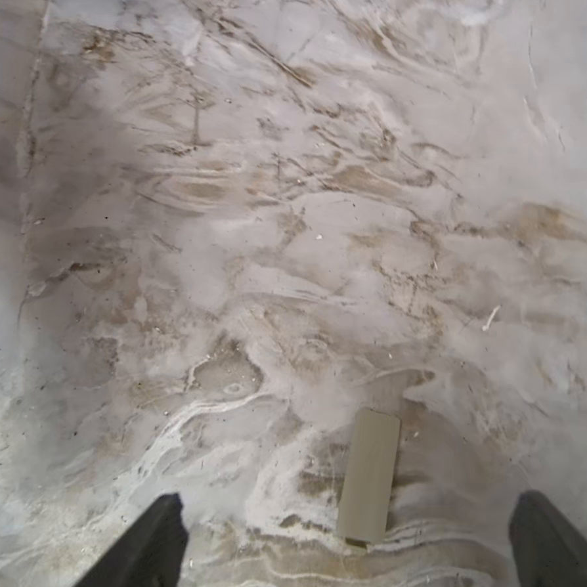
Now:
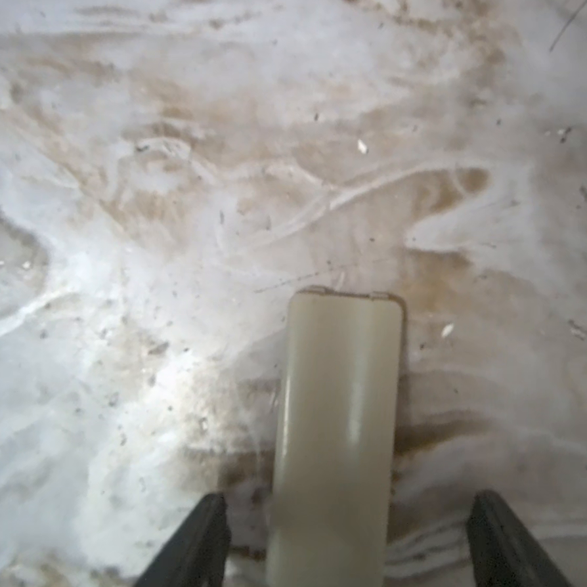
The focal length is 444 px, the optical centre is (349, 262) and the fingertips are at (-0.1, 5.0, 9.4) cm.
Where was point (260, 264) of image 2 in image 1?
[347, 394]
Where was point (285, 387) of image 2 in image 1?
[350, 448]
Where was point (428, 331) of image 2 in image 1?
[408, 433]
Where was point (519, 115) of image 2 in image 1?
[447, 354]
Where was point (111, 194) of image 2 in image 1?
[293, 357]
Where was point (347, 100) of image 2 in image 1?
[386, 338]
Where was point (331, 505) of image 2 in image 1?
[364, 506]
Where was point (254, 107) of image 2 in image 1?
[353, 335]
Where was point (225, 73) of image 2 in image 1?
[344, 321]
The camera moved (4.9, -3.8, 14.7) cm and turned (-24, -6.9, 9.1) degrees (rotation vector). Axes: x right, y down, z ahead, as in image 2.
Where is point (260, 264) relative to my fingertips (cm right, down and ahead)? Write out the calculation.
In image 1: (347, 394)
Lens distortion: small
Without the rotation = (347, 394) rotated by (24, 6.9, -9.1) degrees = (406, 199)
Shift in x = 406 - 260 = 146 px
Pixels from centre = 406 - 349 = 57 px
Depth = (focal length * move right - pixels from centre * move ahead) / shift = (444 * 4.9 - 57 * 14.7) / 146 = (2175.6 - 837.9) / 146 = 1337.7 / 146 = 9.2 cm
Right of the camera = (x - centre x) * depth / focal length = (260 - 349) * 9.2 / 444 = -1.8 cm
Down from the camera = (y - centre y) * depth / focal length = (264 - 262) * 9.2 / 444 = 0.0 cm
Offset = (right, down, depth) - fingertips = (-1.8, 0.0, 9.2) - (-0.1, 5.0, 9.4) = (-1.7, -5.0, -0.2) cm
Between the fingers? no
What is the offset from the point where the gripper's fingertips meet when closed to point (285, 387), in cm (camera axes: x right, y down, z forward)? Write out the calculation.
In image 1: (350, 448)
Lens distortion: small, but non-square pixels can throw off triangulation
Depth: about 9.3 cm
Right of the camera = (x - centre x) * depth / focal length = (285 - 349) * 9.3 / 444 = -1.3 cm
Down from the camera = (y - centre y) * depth / focal length = (387 - 262) * 9.3 / 444 = 2.6 cm
Offset = (right, down, depth) - fingertips = (-1.3, 2.6, 9.3) - (-0.1, 5.0, 9.4) = (-1.2, -2.4, -0.1) cm
Between the fingers? no
